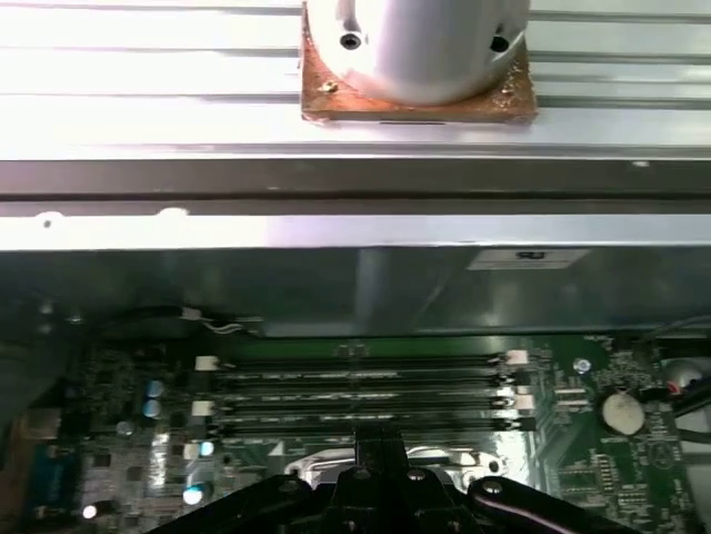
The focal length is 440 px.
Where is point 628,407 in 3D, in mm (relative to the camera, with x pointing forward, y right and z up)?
(215, 135, -67)

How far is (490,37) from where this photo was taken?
0.259 m

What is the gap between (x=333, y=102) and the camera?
289 mm

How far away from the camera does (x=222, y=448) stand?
20.8 cm

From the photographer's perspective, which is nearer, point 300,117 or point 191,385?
point 191,385

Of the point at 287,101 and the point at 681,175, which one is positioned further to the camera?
the point at 287,101

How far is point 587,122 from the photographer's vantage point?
29.7 centimetres

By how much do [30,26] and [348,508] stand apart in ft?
1.237

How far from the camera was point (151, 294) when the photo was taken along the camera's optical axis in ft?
0.521

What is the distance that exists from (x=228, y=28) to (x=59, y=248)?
0.286 m

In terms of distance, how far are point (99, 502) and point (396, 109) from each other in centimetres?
26.9

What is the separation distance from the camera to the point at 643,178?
8.8 cm

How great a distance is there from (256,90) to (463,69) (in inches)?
5.36

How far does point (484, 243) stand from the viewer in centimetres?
8.4

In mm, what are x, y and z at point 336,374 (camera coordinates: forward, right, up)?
(220, -9, -51)

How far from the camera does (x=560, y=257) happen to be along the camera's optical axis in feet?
0.410

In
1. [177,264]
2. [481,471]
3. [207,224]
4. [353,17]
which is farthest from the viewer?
[353,17]
